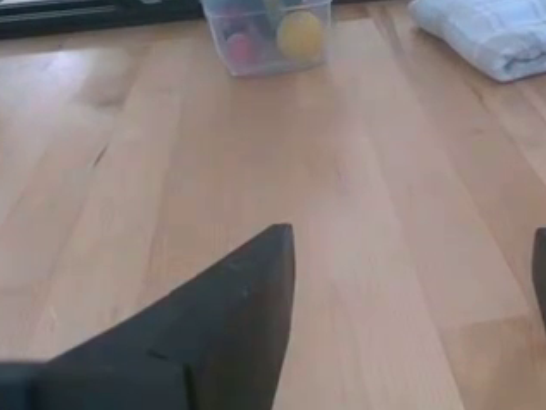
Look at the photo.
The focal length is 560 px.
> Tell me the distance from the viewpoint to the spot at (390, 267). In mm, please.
Its depth is about 287 millimeters.
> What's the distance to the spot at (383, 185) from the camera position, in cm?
I'd say 34.5 centimeters.
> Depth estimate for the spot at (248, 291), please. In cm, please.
8.5 centimeters.
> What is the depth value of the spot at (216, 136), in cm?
Maybe 42.4 centimeters.
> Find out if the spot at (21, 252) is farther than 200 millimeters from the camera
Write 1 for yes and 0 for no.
1
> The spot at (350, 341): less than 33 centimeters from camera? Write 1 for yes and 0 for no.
1
